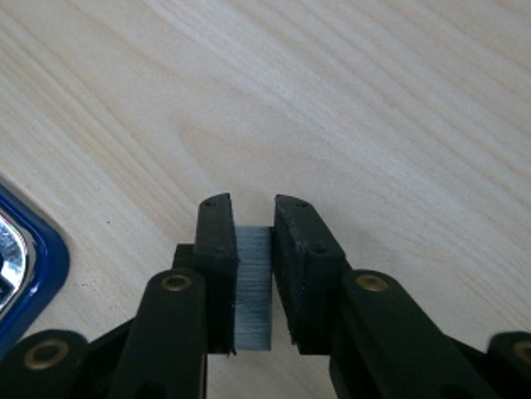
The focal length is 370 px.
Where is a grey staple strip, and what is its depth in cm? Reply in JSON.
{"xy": [252, 286], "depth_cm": 9.5}
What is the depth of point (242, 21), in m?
0.141
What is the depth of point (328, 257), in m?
0.073
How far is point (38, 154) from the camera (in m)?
0.139
